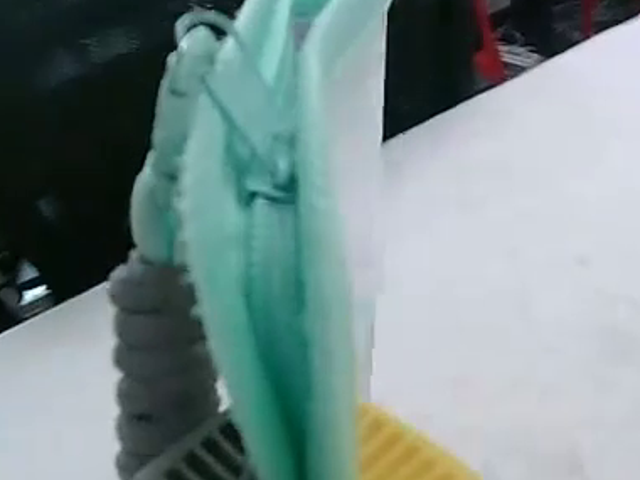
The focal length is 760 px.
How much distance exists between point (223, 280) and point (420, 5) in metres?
0.556

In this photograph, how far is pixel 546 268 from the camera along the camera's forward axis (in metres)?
0.370

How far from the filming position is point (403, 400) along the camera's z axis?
33.1cm

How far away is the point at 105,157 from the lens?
0.585 metres

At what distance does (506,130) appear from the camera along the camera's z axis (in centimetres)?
49.4

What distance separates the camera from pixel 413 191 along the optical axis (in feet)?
1.538

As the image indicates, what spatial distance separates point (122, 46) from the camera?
1.702ft

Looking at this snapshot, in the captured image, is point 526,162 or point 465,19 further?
point 465,19

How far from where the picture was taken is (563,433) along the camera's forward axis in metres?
0.289

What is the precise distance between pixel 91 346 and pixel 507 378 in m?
0.243

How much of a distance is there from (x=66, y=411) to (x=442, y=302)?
0.203 meters

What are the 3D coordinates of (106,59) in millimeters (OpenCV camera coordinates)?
(-143, -121, 523)

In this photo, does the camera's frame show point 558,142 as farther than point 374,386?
Yes

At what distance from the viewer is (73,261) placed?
64.7 centimetres

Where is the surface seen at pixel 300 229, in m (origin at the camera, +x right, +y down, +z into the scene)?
(-0.003, -0.001, 0.101)

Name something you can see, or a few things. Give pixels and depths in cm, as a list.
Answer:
- pouch [290, 251]: 10.2 cm

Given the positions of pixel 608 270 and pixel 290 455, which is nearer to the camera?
pixel 290 455

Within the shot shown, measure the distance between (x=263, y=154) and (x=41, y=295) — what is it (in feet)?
2.086
